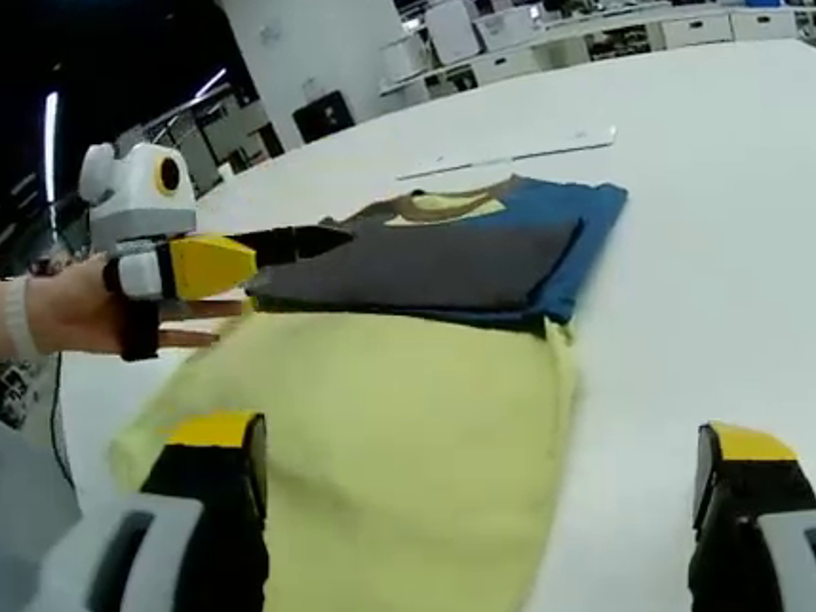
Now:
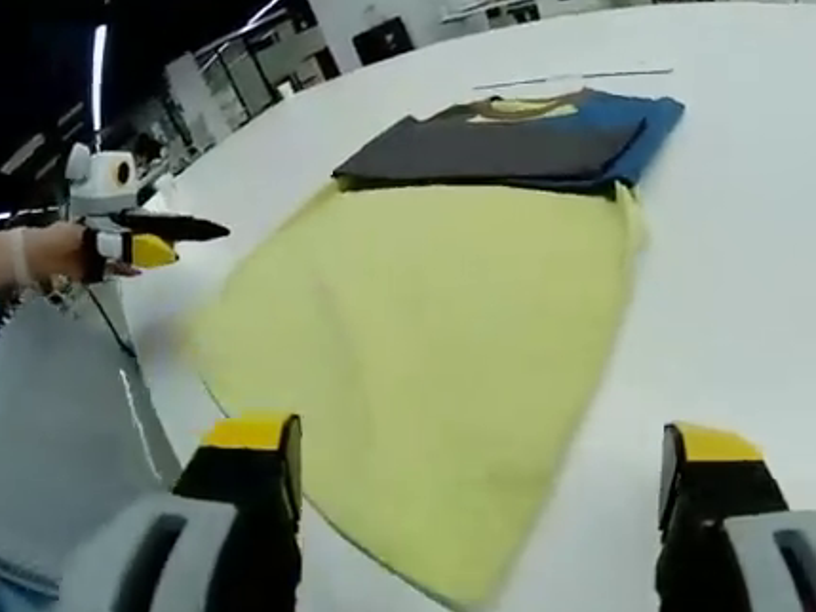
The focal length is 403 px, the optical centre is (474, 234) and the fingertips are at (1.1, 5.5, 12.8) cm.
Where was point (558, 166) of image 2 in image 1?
[481, 292]
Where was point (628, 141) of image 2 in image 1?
[561, 253]
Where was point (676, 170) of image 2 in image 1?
[620, 268]
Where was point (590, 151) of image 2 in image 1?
[517, 270]
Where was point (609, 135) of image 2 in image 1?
[540, 244]
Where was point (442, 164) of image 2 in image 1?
[357, 287]
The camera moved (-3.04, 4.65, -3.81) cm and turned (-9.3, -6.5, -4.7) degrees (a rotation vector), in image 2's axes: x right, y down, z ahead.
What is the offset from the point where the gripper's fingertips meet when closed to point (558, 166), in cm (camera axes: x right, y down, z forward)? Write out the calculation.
In image 1: (481, 292)
Lens distortion: small
With the camera's turn undone = (481, 292) rotated by (9.3, 6.5, 4.7) degrees = (525, 229)
Parallax in y = 229 - 166 = 63 px
Pixels from centre = 229 - 234 = -5 px
Depth = (focal length * move down - pixels from centre * move ahead) / parallax = (403 * 4.65 - (-5) * (-3.81)) / 63 = (1873.95 - 19.05) / 63 = 1854.9 / 63 = 29.4 cm
Right of the camera ~ 6.3 cm
Down from the camera ~ -5.1 cm
Offset = (right, down, depth) - fingertips = (6.3, -5.1, 29.4) - (1.1, 5.5, 12.8) = (5.2, -10.6, 16.6) cm
Between the fingers? no
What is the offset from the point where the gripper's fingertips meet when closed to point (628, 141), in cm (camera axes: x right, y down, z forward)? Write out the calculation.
In image 1: (561, 253)
Lens distortion: too large to triangulate
Estimated depth ~ 28.1 cm
Right of the camera ~ 11.5 cm
Down from the camera ~ -7.0 cm
Offset = (right, down, depth) - fingertips = (11.5, -7.0, 28.1) - (1.1, 5.5, 12.8) = (10.4, -12.5, 15.3) cm
Between the fingers? no
